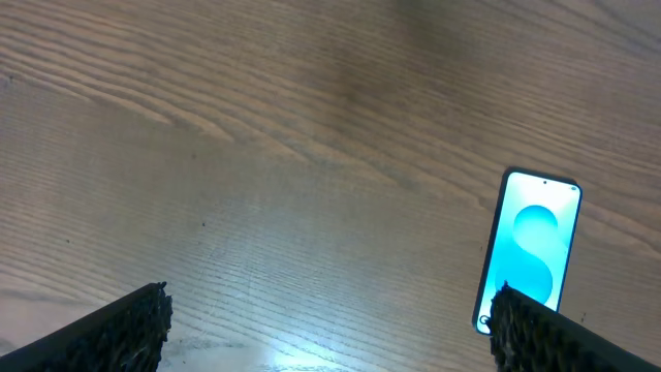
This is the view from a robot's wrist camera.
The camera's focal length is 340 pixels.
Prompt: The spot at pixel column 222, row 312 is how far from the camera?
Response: 0.312 m or so.

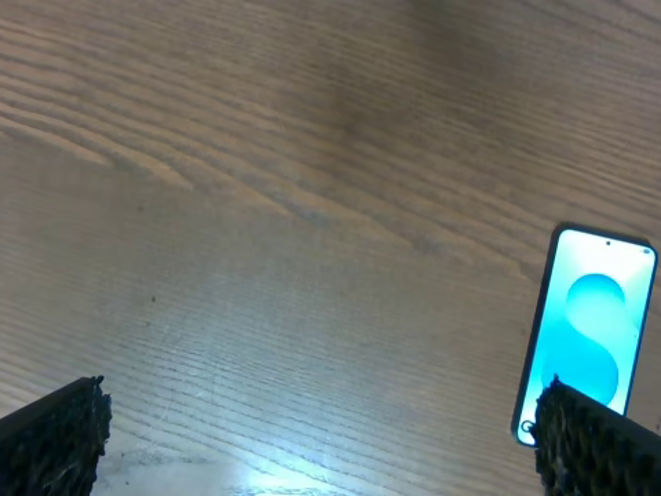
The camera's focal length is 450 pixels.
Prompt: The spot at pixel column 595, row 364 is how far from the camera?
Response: 0.316 m or so.

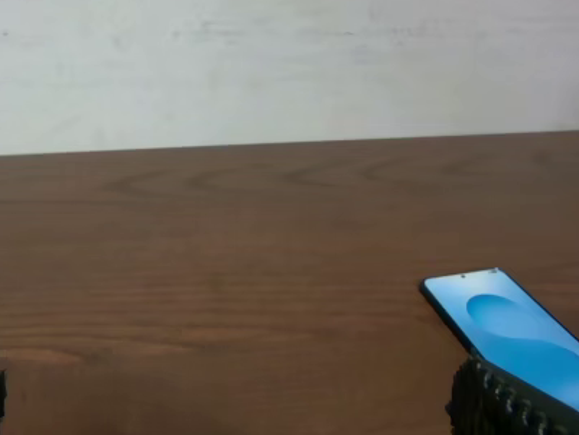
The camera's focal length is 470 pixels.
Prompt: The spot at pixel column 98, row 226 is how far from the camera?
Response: 0.430 m or so.

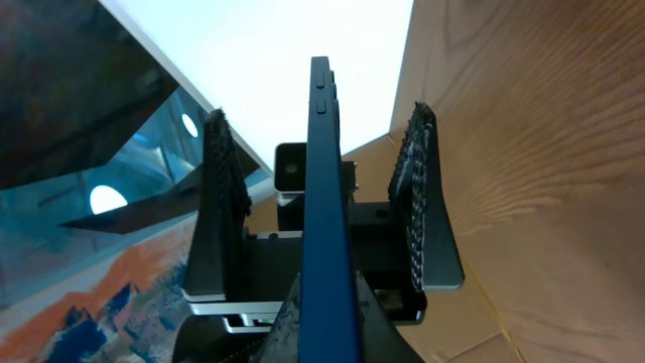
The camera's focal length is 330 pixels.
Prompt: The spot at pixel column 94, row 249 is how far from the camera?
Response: 0.950 m or so.

